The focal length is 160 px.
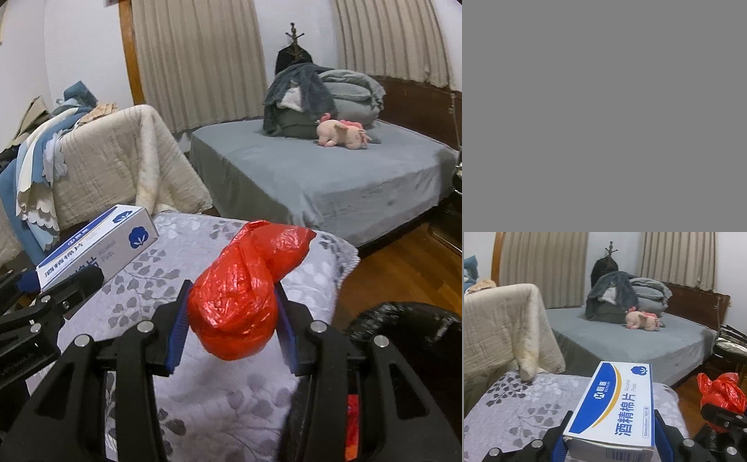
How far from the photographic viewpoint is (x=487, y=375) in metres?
1.268

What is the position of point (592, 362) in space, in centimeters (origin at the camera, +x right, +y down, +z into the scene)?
(-7.0, 8.6, 85.7)

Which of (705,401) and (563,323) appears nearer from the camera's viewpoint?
(705,401)

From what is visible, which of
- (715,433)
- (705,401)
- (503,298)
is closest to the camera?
(705,401)

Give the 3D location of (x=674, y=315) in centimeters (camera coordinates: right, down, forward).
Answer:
(114.1, -57.3, 241.1)

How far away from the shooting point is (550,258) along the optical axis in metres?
2.102

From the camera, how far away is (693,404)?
109.4 centimetres

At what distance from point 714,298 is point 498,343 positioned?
8.370 feet

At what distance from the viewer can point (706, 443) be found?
0.225m

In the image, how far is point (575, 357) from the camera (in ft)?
3.319

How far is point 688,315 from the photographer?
87.49 inches

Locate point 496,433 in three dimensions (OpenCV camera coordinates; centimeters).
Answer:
(-25.2, 18.0, 24.5)

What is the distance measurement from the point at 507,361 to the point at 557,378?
211 mm

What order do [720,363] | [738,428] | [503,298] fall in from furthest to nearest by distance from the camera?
[720,363], [503,298], [738,428]

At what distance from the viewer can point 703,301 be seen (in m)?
1.994

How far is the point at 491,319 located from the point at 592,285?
2616 mm

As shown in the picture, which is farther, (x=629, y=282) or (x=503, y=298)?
(x=629, y=282)

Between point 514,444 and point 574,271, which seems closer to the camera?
point 514,444

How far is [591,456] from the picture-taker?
80 millimetres

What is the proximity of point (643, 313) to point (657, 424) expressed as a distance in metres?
1.272

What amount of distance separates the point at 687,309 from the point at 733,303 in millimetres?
784

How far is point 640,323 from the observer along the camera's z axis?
4.208 ft

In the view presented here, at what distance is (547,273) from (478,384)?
1.872 metres
